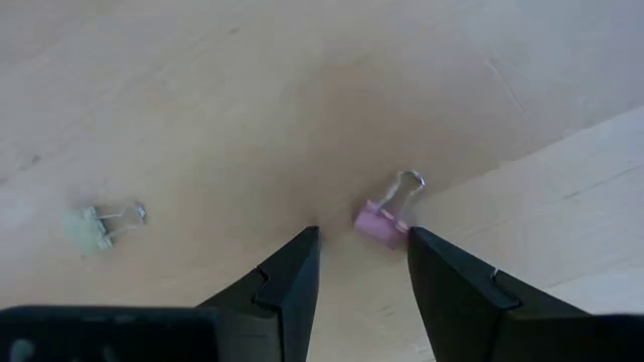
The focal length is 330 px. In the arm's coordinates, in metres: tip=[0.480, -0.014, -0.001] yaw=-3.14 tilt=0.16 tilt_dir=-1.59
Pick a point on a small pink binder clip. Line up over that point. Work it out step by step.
Small pink binder clip: at (382, 213)
Spot straight below the gripper: (354, 238)
Gap right in the picture ≈ 0.009 m
Gap up in the picture ≈ 0.009 m
Picture right, in the arm's axes = (cos(yaw), sin(yaw)) = (cos(-3.14), sin(-3.14)) = (-1.000, -0.002)
Picture up, in the arm's axes = (-sin(yaw), cos(yaw)) = (0.002, -1.000)
Move = gap right × picture right + gap up × picture up = 0.009 × (-1.000, -0.002) + 0.009 × (0.002, -1.000) = (-0.009, -0.009) m
New position = tip + move = (0.480, -0.014) + (-0.009, -0.009) = (0.471, -0.023) m
Length of the move = √((-0.009)² + (-0.009)²) = 0.013 m
Lined up already (within 0.02 m)? 0.013 < 0.02, so yes
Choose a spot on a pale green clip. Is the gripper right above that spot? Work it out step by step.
Pale green clip: at (100, 225)
Spot straight below the gripper: (354, 238)
Gap right in the picture ≈ -0.088 m
Gap up in the picture ≈ 0.005 m
Picture right, in the arm's axes = (cos(yaw), sin(yaw)) = (cos(-3.14), sin(-3.14)) = (-1.000, -0.002)
Picture up, in the arm's axes = (-sin(yaw), cos(yaw)) = (0.002, -1.000)
Move = gap right × picture right + gap up × picture up = -0.088 × (-1.000, -0.002) + 0.005 × (0.002, -1.000) = (0.088, -0.005) m
New position = tip + move = (0.480, -0.014) + (0.088, -0.005) = (0.568, -0.019) m
Length of the move = √(0.088² + (-0.005)²) = 0.088 m
Lined up (within 0.02 m)? 0.088 ≥ 0.02, so no
